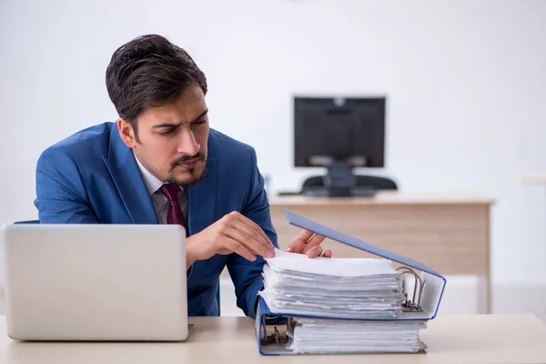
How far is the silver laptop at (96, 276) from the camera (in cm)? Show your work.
Opposite edges: (5, 282), (186, 283)
Actual size ≈ 35.7 cm
Apparent size = √((186 − 5)² + (283 − 282)²) = 181 px
Focal length ≈ 680 px
Depth = focal length × actual size / apparent size = 680 × 35.7 / 181 = 134.1 cm
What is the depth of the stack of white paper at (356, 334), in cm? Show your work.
Opposite edges: (288, 335), (418, 335)
Actual size ≈ 25.0 cm
Apparent size = 418 − 288 = 130 px
Depth = focal length × actual size / apparent size = 680 × 25.0 / 130 = 130.8 cm
